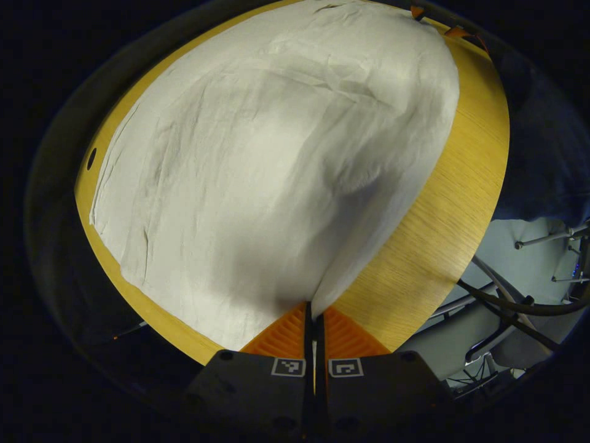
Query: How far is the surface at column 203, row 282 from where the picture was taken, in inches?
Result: 6.3 in.
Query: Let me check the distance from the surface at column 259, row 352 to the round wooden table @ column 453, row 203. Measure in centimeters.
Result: 16.6 cm
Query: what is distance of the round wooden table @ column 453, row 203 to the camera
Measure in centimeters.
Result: That's 11.3 cm.
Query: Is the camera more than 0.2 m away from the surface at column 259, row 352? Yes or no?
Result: no
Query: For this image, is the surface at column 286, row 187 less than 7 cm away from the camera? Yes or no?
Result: no
